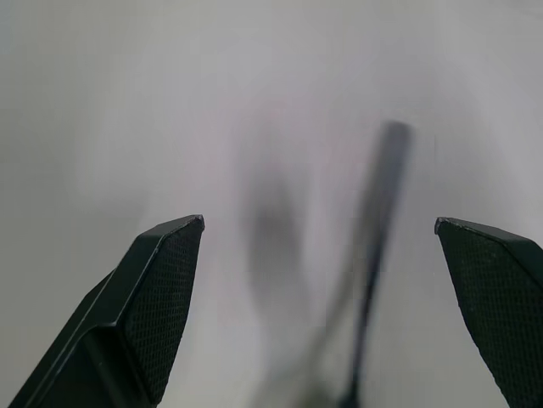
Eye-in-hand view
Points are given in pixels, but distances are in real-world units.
Query: Report the point-to-point distance between pixel x=473, y=257 and pixel x=125, y=271. Reply in plain English.
Result: I'd say 80 mm.
Query: which is deeper pixel x=280, y=189 or pixel x=142, y=236
Reply in plain English.
Result: It's pixel x=280, y=189.
Query: In this picture, how far from the camera is pixel x=298, y=362? Reply in plain English.
Result: It's roughly 130 mm from the lens.
